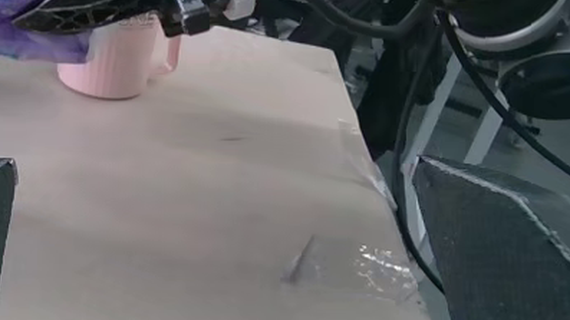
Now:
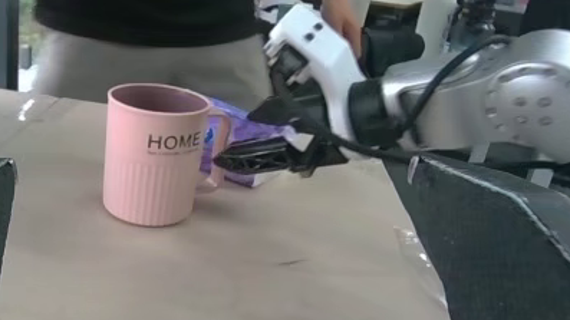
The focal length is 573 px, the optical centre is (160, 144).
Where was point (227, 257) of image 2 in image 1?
[173, 129]
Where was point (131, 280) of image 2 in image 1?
[77, 139]
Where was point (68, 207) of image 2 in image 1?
[23, 76]
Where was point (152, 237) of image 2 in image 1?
[103, 107]
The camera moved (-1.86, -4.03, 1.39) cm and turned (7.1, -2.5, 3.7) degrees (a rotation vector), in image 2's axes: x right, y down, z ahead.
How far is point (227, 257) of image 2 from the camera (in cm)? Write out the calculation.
Same point in image 1: (173, 129)
Lens distortion: small
Without the rotation = (173, 129) rotated by (-7.1, 2.5, -3.7) degrees = (199, 199)
Disparity in y = 199 - 257 = -58 px
Pixels from centre = 199 - 144 = 55 px
Depth = (focal length × move down - pixels from centre × move ahead) / disparity = (573 × (-4.03) - 55 × 1.39) / (-58) = (-2309.19 - 76.45) / (-58) = -2385.64 / (-58) = 41.1 cm
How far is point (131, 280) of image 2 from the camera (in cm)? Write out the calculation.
Same point in image 1: (77, 139)
Lens distortion: small
Without the rotation = (77, 139) rotated by (-7.1, 2.5, -3.7) degrees = (104, 215)
Disparity in y = 215 - 280 = -65 px
Pixels from centre = 215 - 144 = 71 px
Depth = (focal length × move down - pixels from centre × move ahead) / disparity = (573 × (-4.03) - 71 × 1.39) / (-65) = (-2309.19 - 98.69) / (-65) = -2407.88 / (-65) = 37.0 cm
